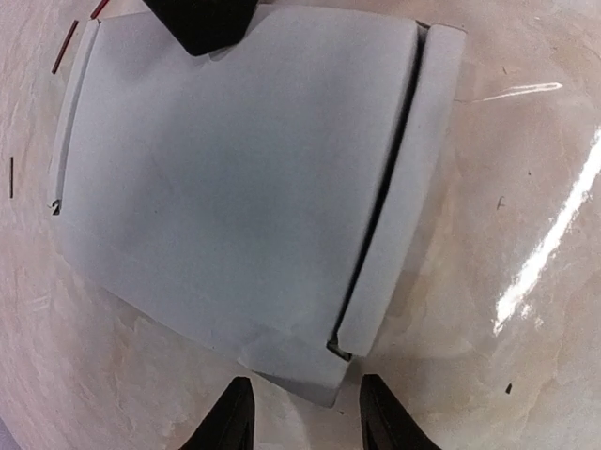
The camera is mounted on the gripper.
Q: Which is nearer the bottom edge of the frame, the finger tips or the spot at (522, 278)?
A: the finger tips
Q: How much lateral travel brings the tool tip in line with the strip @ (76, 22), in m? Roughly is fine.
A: 0.13 meters to the left
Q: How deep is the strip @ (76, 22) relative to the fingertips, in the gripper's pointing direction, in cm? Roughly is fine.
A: 11 centimeters
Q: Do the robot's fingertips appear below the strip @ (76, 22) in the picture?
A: yes
